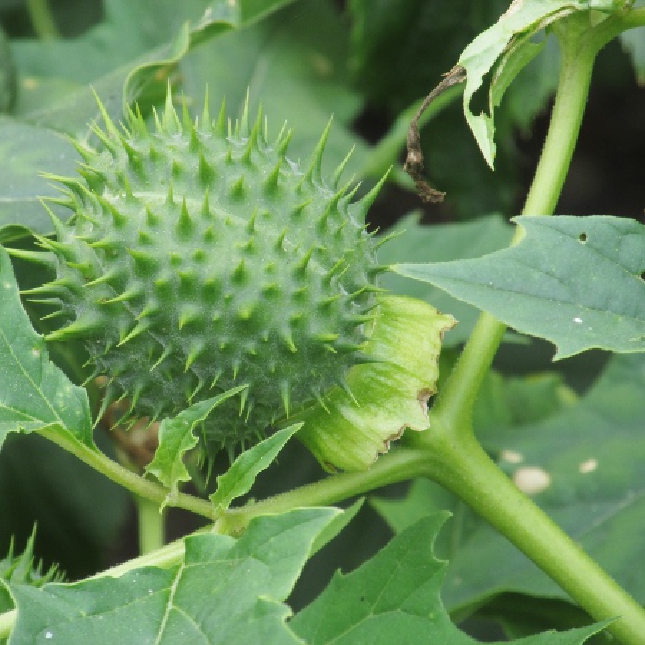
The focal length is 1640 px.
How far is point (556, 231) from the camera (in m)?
0.179
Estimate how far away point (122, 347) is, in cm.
18.8
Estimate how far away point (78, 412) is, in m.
0.187
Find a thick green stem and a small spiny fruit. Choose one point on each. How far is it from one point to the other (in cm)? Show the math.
Thick green stem: at (535, 205), depth ~ 20.0 cm
Small spiny fruit: at (212, 268), depth ~ 18.4 cm
Gap in the image plane ~ 4.0 cm
Depth gap = 20.0 - 18.4 = 1.6 cm
Distance = sqrt(gap in the image plane**2 + depth gap**2) = sqrt(4.0**2 + 1.6**2) = 4.3 cm
